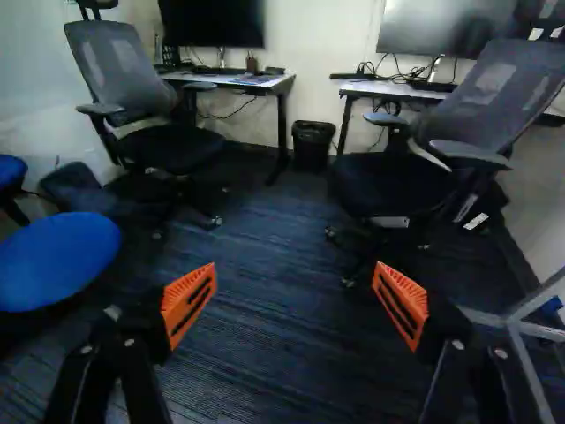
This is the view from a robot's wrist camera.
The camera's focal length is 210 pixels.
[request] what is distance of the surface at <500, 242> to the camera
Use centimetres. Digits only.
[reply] 134.0
